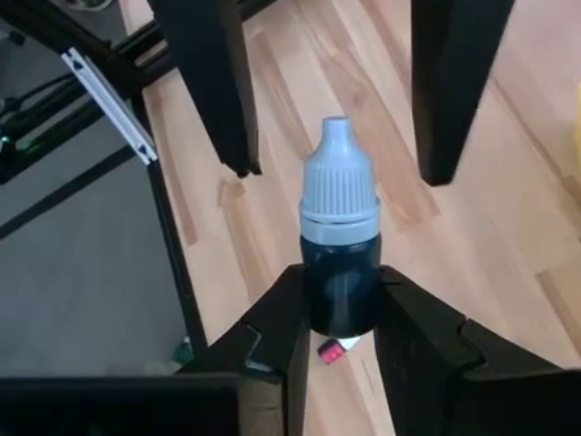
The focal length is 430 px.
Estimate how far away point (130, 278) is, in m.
1.57
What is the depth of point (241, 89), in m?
0.08
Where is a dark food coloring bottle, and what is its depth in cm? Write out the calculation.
Pixel: (340, 203)
Edges: (336, 118), (344, 336)
Span in the image = sqrt((344 - 336)**2 + (336 - 118)**2) = 218 px
Physical span ~ 4.7 cm
Depth = focal length * physical span / span in the image = 430 * 4.7 / 218 = 9.3 cm
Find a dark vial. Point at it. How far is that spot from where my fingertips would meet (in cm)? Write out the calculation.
Where the fingertips would meet: at (348, 288), depth ~ 10.9 cm
Dark vial: at (340, 266), depth ~ 8.9 cm
Forward = object depth - fingertip depth = 8.9 - 10.9 = -2.0 cm
Right of the fingertips ~ -0.4 cm
Down from the fingertips ~ -0.8 cm
Distance = sqrt(forward**2 + right**2 + down**2) = sqrt((-2.0)**2 + (-0.4)**2 + (-0.8)**2) = 2.2 cm
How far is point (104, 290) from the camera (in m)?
1.60
